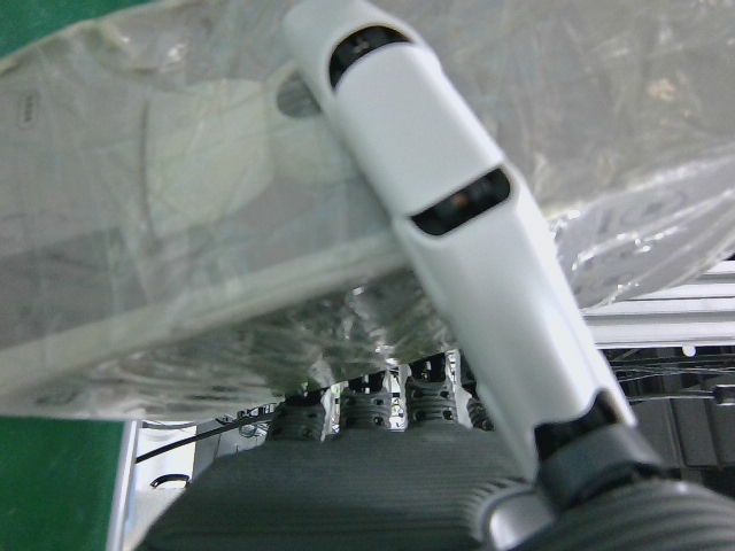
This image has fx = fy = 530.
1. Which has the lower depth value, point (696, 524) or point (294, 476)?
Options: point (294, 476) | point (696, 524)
point (696, 524)
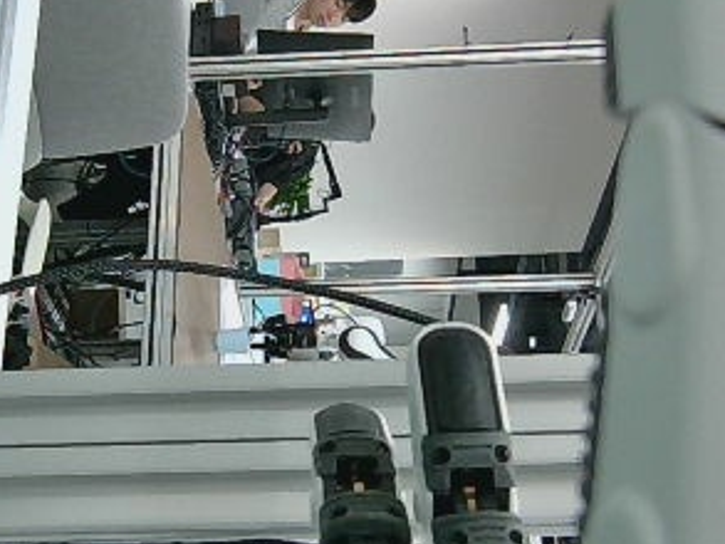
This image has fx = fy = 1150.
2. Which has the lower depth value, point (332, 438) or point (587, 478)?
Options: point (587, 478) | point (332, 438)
point (587, 478)
